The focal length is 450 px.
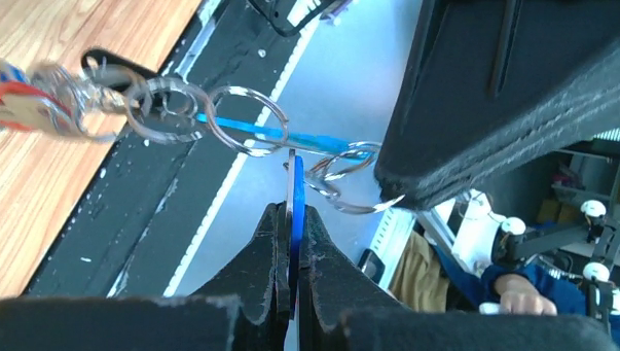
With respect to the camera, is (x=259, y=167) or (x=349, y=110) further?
(x=349, y=110)

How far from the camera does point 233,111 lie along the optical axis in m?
0.435

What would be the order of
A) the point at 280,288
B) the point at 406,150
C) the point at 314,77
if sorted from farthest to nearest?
the point at 314,77 → the point at 406,150 → the point at 280,288

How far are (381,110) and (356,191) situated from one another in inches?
4.96

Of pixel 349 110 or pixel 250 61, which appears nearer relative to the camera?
pixel 250 61

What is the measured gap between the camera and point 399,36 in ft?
2.145

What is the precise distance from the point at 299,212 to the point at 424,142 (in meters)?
0.036

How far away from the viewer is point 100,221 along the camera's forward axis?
1.165ft

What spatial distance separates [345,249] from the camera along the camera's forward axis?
673 mm

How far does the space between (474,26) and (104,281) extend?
1.150 feet

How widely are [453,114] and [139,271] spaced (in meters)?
0.350

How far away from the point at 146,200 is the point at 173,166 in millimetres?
38

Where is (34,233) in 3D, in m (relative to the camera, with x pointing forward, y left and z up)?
(0.319, 0.202, -0.042)

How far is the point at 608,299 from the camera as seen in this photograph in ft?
2.904

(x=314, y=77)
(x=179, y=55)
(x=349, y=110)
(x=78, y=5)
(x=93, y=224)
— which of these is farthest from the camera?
(x=349, y=110)

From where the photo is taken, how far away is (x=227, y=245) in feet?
1.553

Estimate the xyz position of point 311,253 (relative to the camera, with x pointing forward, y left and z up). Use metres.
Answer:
(0.100, 0.000, -0.017)

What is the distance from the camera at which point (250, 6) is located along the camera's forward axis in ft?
1.391

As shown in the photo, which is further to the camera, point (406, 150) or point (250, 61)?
point (250, 61)

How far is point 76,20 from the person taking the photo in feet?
1.009

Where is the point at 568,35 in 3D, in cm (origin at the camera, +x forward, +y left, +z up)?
(12.0, -7.0, 3.8)

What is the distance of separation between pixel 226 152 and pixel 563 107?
14.12 inches

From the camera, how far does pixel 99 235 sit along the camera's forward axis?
35.7 centimetres
